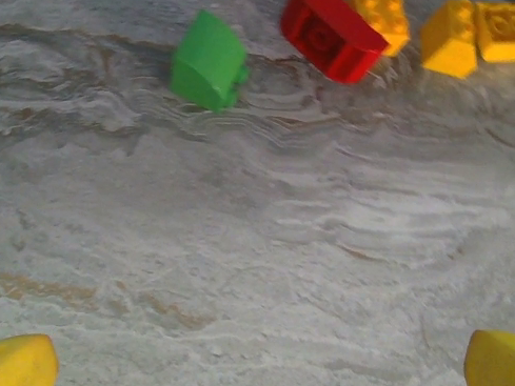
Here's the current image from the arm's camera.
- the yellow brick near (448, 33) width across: 32 mm
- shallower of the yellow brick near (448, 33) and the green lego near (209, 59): The green lego
